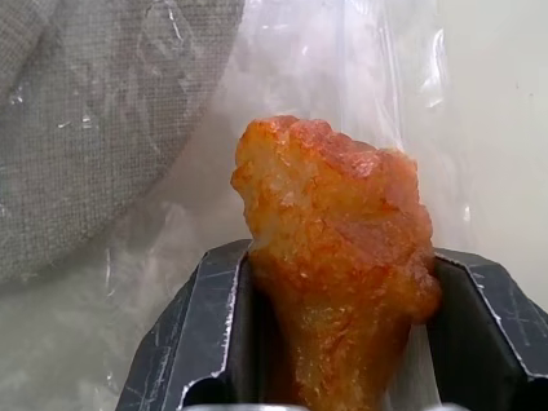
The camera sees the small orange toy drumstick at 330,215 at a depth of 8.1 cm.
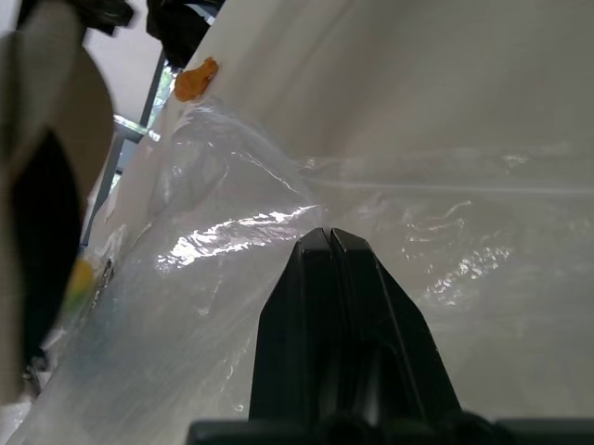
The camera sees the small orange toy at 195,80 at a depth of 45.8 cm.
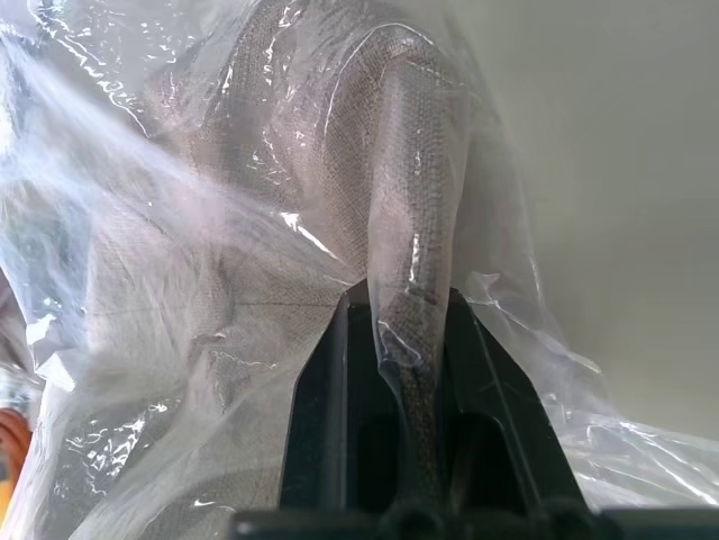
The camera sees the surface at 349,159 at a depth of 10.1 cm.
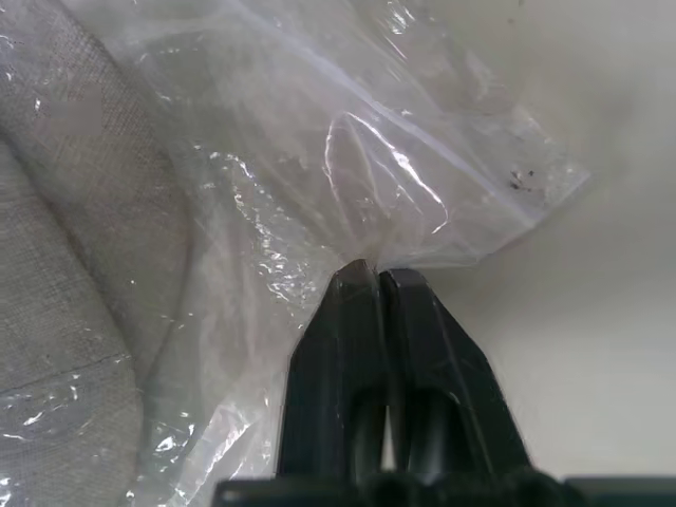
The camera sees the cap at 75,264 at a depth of 8.6 cm.
